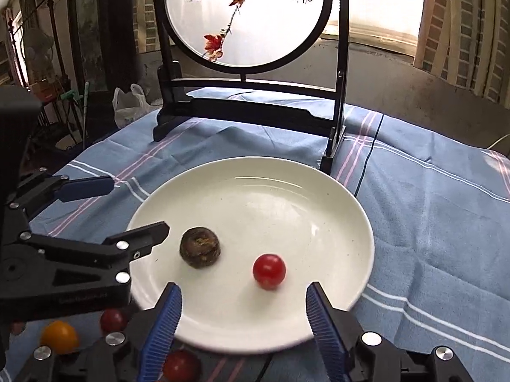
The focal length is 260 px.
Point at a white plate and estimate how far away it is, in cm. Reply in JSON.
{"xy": [284, 208], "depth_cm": 31.4}
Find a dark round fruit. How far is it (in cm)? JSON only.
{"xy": [182, 368], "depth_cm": 17.2}
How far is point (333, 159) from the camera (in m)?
0.402
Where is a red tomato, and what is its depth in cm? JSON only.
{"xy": [268, 268], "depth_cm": 22.5}
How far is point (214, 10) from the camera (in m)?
0.332
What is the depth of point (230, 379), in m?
0.185
